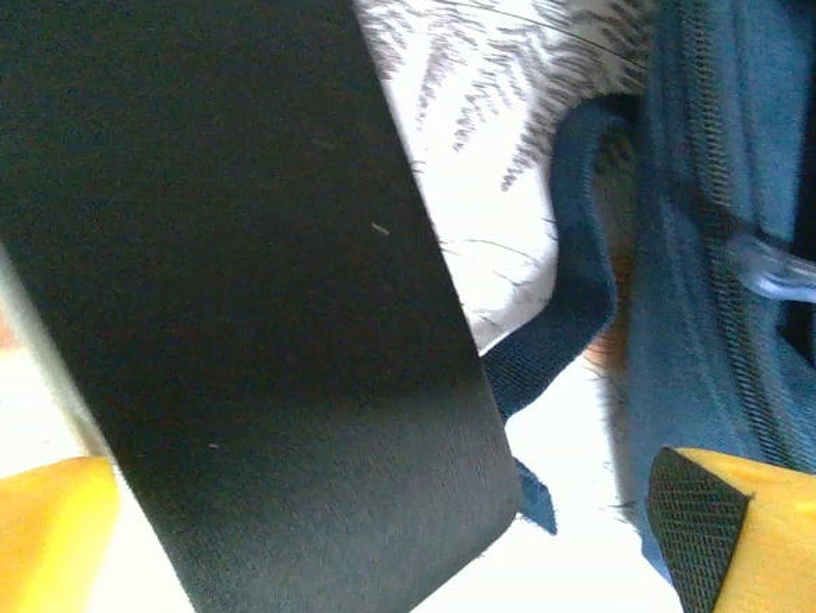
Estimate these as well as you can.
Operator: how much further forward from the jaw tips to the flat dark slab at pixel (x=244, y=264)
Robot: Along the tool axis, the flat dark slab at pixel (x=244, y=264) sits beyond the tool tip by 0.022 metres.
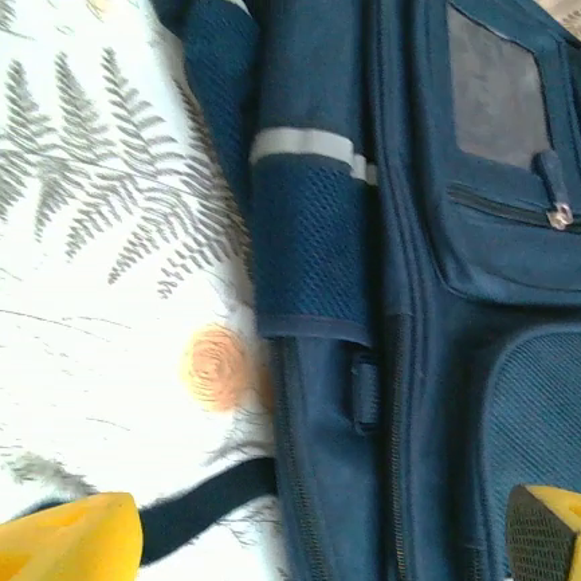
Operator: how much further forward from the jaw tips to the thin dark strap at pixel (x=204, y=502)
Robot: Along the tool axis, the thin dark strap at pixel (x=204, y=502) sits beyond the tool tip by 0.098 metres.
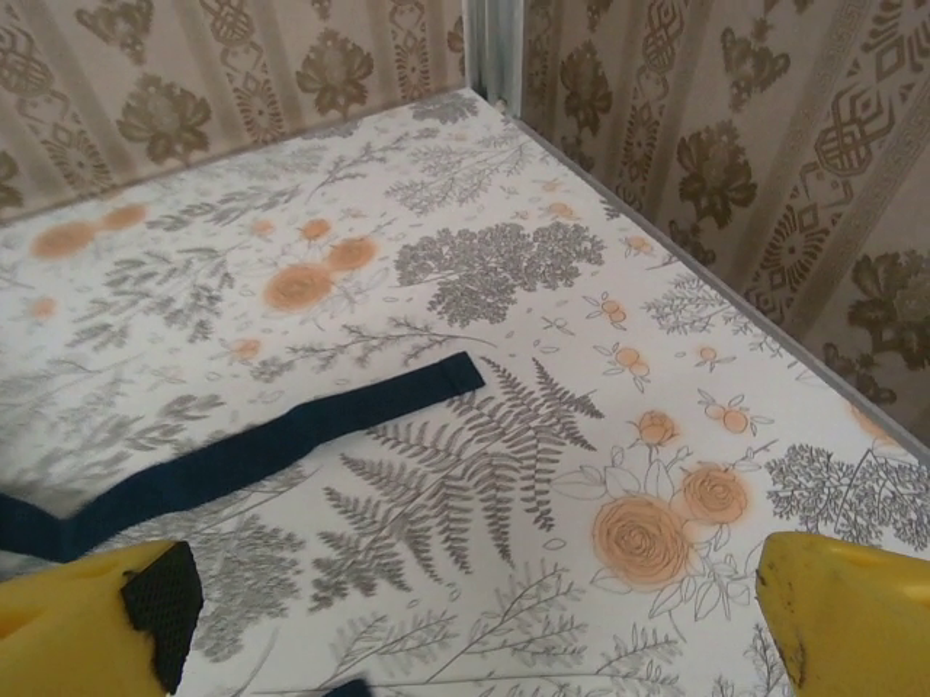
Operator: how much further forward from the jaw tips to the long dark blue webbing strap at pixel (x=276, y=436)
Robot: Along the tool axis, the long dark blue webbing strap at pixel (x=276, y=436) sits beyond the tool tip by 0.159 metres.
